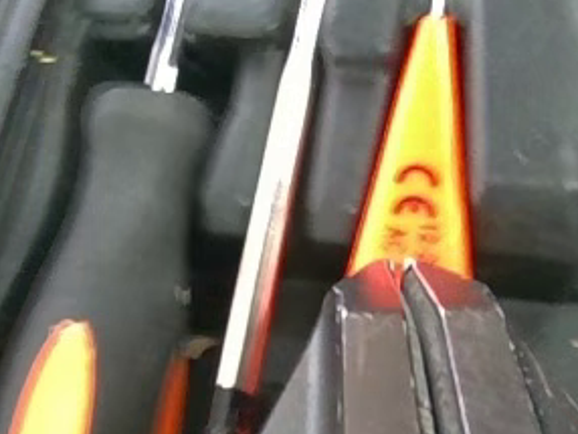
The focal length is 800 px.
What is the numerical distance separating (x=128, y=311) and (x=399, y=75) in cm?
5.2

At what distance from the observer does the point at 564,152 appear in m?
0.107

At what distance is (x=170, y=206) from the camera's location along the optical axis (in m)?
0.114

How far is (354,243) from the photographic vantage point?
110 mm

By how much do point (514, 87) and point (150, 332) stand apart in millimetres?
60

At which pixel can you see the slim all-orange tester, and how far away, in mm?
(417, 166), 109 mm

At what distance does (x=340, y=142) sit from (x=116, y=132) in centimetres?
3.2

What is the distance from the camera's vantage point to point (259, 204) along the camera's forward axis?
4.54 inches

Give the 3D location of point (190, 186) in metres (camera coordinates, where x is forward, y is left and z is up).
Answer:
(0.117, 0.014, 0.004)

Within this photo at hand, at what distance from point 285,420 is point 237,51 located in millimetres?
62

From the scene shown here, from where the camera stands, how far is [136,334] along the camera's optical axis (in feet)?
0.337

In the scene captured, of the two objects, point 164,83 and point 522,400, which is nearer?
point 522,400

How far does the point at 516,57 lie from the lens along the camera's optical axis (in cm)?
11.4

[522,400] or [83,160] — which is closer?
[522,400]

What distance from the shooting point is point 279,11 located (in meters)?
0.125

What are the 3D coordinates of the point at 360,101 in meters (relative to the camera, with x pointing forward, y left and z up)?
(0.119, -0.011, 0.017)

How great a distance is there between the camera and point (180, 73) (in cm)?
13.0
